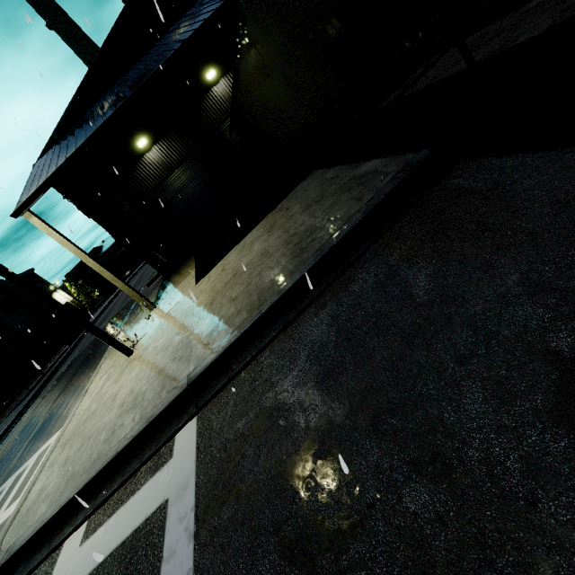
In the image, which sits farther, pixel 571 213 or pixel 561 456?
pixel 571 213

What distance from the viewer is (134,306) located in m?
16.9

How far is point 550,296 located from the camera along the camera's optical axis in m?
2.15

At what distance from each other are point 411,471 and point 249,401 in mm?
2233

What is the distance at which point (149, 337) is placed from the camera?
8867 millimetres

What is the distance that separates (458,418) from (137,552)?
3.74 metres

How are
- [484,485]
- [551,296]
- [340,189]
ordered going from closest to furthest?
[484,485] < [551,296] < [340,189]

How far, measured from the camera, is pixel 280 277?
516 centimetres

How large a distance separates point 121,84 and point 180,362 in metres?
13.3

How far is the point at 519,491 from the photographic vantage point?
1.57m

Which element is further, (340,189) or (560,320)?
(340,189)

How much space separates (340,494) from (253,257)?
18.5ft

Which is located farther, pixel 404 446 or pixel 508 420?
pixel 404 446

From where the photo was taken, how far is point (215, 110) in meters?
15.4

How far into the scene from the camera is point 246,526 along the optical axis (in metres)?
2.53

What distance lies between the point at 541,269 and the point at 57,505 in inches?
295

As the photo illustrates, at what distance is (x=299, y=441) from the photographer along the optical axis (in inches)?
109

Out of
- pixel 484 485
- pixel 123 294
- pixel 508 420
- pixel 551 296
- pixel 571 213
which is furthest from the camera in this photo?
pixel 123 294

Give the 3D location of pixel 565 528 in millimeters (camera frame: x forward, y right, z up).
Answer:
(1386, 1340, -1163)

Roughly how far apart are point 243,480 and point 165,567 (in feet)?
3.61

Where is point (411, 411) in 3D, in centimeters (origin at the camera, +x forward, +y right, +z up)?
(226, 97, -97)

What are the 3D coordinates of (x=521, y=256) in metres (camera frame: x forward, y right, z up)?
(2.54, 2.07, 0.27)

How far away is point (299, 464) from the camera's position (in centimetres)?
260
